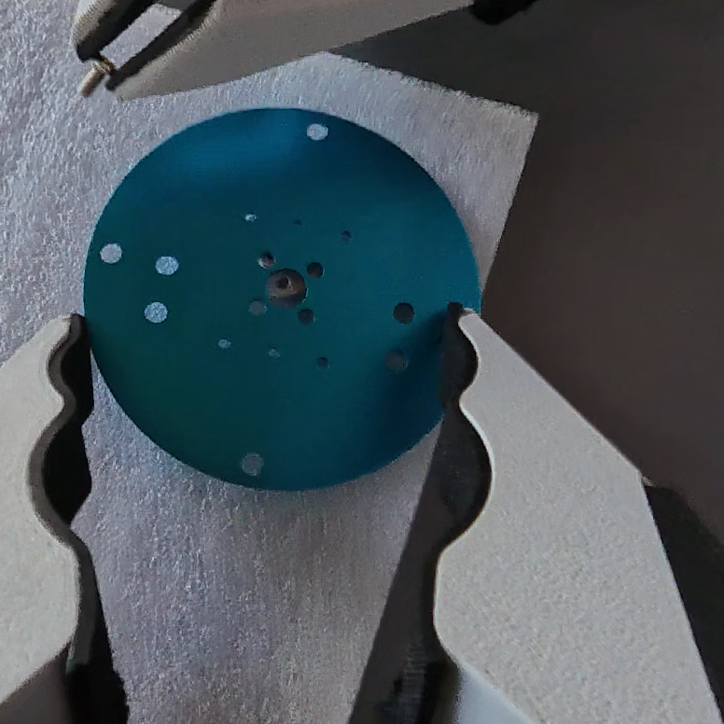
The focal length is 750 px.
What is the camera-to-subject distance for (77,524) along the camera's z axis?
0.463 ft

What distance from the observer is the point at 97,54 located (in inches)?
5.16

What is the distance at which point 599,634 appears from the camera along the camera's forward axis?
0.07 meters

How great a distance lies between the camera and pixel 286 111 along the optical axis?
159mm

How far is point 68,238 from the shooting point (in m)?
0.16

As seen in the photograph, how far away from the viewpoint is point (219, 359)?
0.14 metres

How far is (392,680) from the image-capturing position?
0.14m
